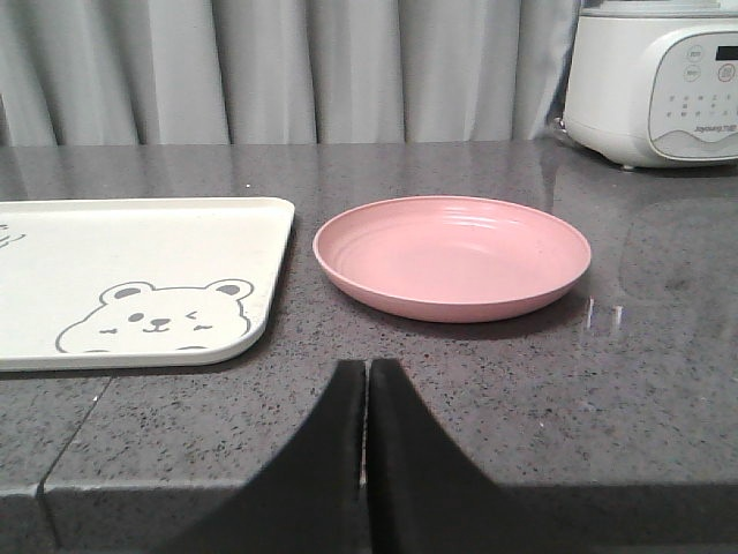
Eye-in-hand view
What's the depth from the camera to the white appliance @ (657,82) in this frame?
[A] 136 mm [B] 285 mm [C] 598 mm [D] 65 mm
C
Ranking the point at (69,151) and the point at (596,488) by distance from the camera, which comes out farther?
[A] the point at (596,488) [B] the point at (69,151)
B
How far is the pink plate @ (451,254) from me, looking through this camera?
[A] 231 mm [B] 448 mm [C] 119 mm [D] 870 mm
B
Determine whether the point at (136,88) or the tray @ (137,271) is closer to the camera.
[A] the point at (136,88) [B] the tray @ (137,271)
B
